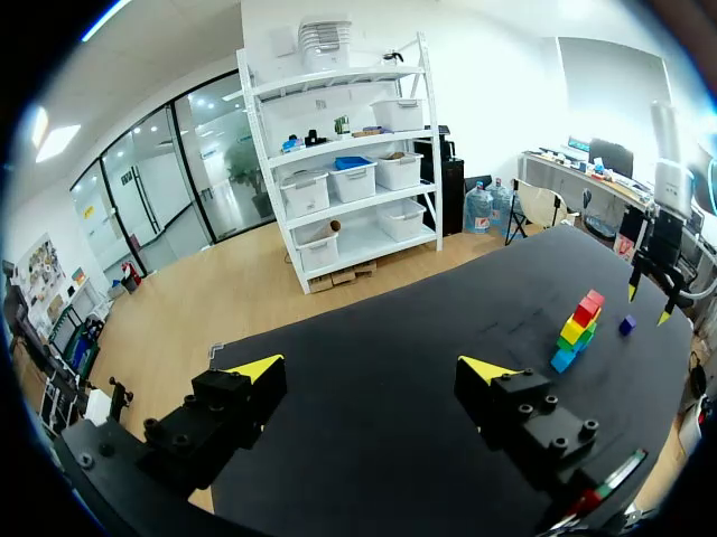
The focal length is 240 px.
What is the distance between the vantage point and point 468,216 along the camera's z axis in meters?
1.99

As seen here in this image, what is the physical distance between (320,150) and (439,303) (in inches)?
47.02

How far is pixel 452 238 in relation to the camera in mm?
2016

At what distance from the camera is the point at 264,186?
260.0 centimetres

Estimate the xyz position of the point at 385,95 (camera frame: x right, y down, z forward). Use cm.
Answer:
(13.5, -144.0, 150.6)

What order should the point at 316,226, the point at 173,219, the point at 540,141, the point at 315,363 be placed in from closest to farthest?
the point at 315,363, the point at 316,226, the point at 540,141, the point at 173,219

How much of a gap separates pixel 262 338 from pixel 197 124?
2.98m

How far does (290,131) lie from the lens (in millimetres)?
1464

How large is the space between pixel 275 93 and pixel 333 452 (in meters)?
1.80

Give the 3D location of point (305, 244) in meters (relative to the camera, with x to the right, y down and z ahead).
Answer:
(-0.415, -0.190, 1.487)

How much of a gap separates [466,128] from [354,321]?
7.574 ft

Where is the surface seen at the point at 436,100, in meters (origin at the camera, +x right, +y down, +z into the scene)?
(0.612, -1.585, 1.660)

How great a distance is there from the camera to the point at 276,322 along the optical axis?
147.3cm

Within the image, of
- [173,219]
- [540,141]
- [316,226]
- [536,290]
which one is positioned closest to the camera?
[536,290]

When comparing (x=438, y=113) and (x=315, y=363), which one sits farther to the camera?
(x=438, y=113)

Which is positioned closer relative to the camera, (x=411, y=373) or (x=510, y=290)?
(x=411, y=373)

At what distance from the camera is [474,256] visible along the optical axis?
1.76m

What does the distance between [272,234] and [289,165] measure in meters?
1.23

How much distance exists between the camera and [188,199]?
7.788ft

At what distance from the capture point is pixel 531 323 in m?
0.37

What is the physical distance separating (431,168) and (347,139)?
2.252ft

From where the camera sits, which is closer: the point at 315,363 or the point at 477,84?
the point at 315,363

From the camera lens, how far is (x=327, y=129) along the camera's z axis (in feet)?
5.06
